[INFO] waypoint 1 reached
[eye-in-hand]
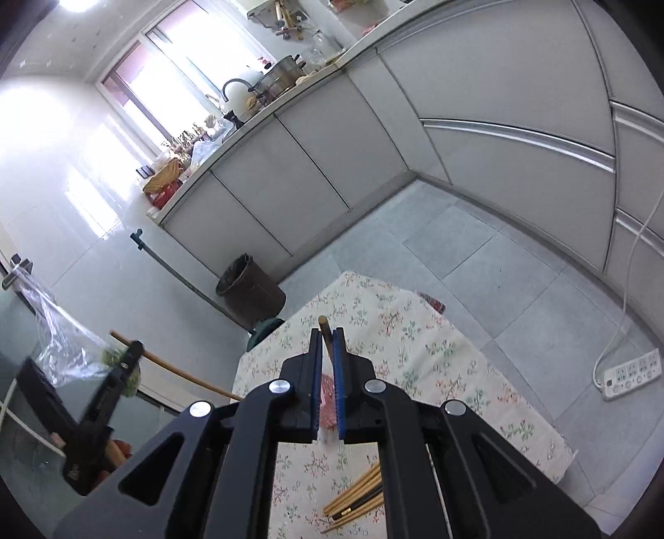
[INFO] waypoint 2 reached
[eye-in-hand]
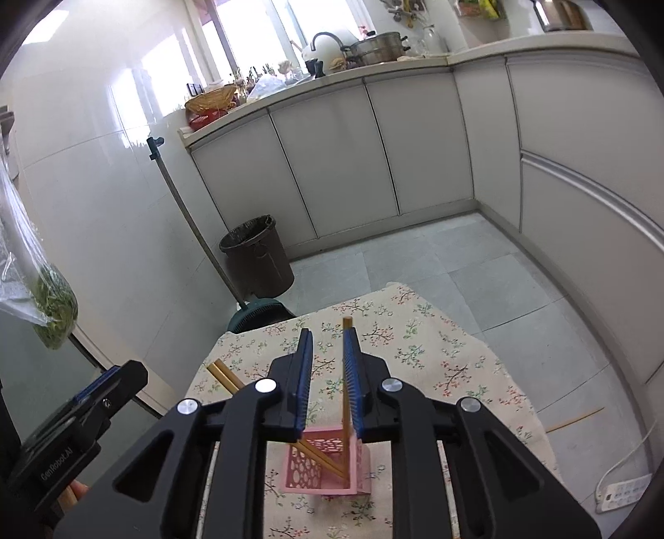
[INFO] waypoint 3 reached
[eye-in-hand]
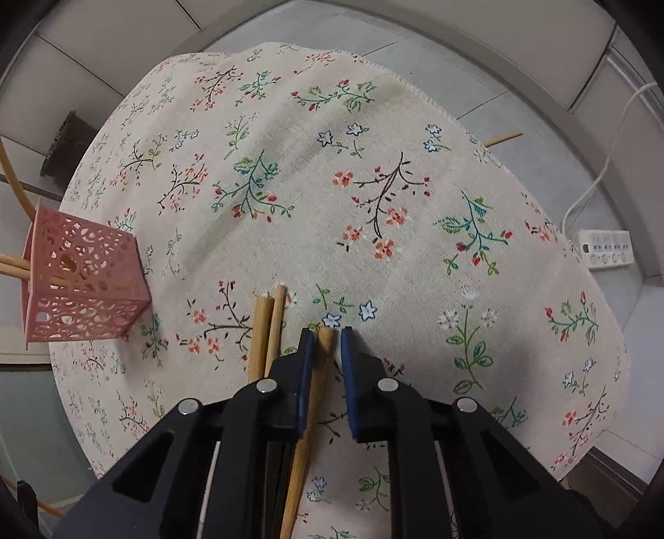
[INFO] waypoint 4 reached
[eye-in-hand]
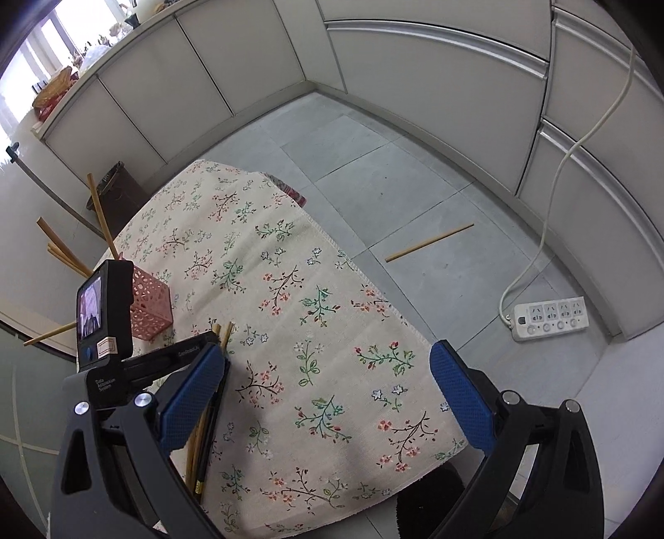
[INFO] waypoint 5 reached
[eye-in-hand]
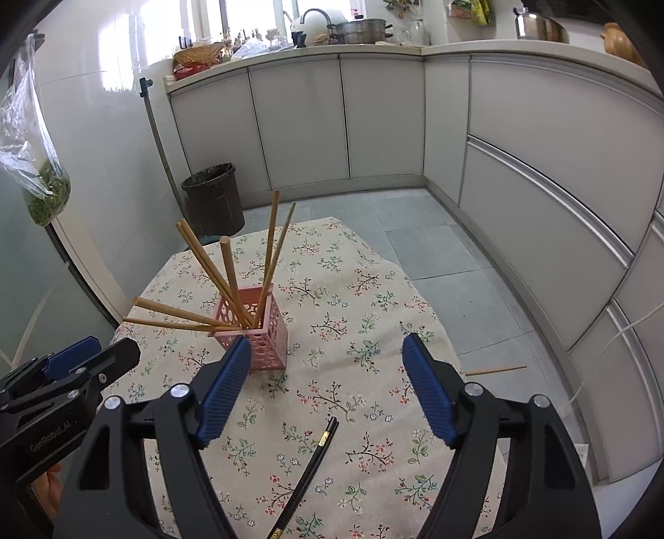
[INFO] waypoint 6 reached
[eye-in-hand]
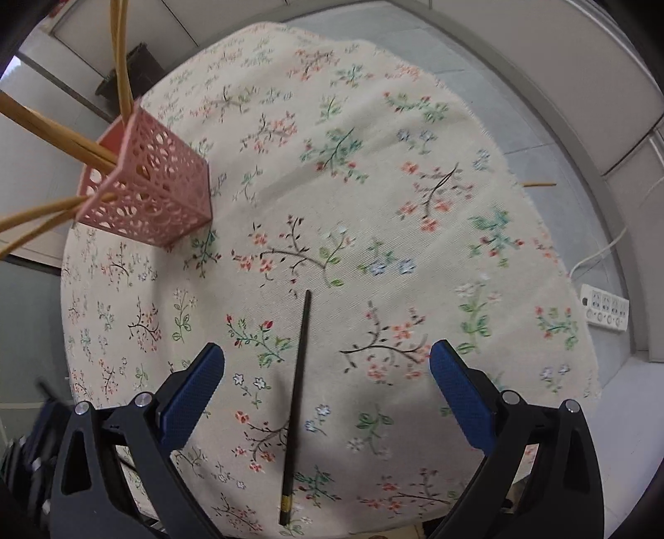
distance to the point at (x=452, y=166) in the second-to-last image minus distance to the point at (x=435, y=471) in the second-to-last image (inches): 28
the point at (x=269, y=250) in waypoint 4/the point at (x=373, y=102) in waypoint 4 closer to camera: point at (x=269, y=250) in waypoint 4
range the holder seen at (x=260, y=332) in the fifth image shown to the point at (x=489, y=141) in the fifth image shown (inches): 34
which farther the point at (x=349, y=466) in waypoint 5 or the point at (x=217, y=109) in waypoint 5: point at (x=217, y=109) in waypoint 5
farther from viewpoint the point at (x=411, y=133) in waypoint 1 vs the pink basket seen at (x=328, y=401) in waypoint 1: point at (x=411, y=133) in waypoint 1
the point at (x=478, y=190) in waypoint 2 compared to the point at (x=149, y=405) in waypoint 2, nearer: point at (x=149, y=405) in waypoint 2
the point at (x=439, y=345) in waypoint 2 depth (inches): 14
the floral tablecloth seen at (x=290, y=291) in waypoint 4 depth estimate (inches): 11
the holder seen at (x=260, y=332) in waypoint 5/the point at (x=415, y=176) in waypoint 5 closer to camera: holder seen at (x=260, y=332) in waypoint 5
